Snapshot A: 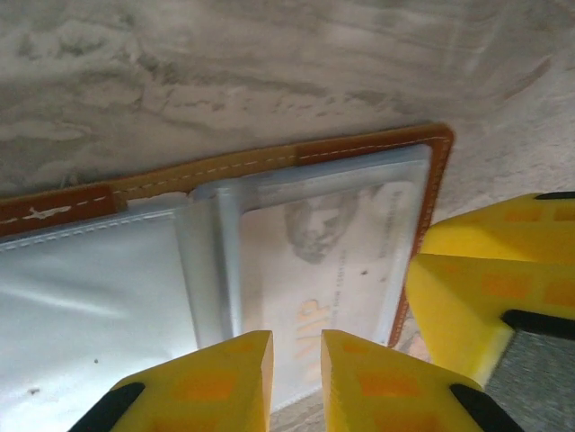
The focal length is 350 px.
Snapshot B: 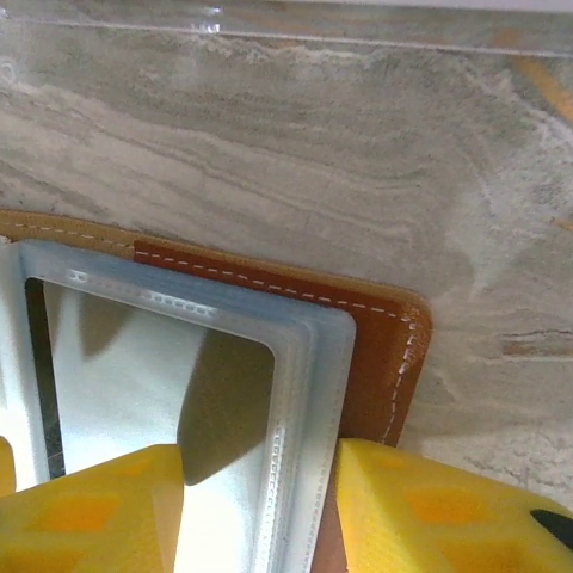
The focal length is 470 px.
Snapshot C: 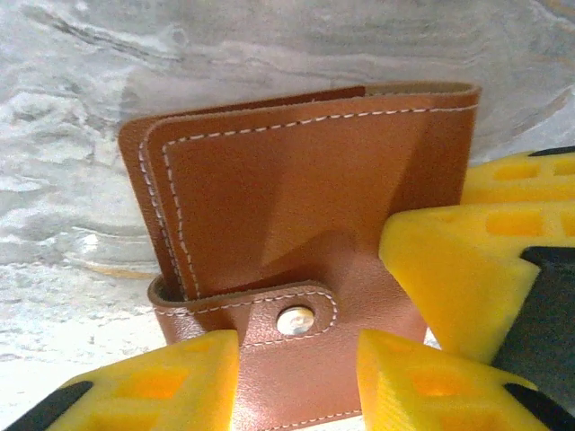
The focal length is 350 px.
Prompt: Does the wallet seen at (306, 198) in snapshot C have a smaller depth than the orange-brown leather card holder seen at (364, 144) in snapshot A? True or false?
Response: true

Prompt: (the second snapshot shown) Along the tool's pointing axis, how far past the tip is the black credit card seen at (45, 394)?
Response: about 20 millimeters

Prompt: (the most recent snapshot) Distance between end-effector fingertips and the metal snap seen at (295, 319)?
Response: about 9 millimeters

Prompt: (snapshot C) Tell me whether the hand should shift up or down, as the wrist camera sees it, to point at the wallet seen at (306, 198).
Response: up

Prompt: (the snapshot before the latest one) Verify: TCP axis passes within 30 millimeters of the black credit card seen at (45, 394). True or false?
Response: false

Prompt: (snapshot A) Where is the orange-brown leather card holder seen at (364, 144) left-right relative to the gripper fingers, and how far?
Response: 19 millimeters to the right

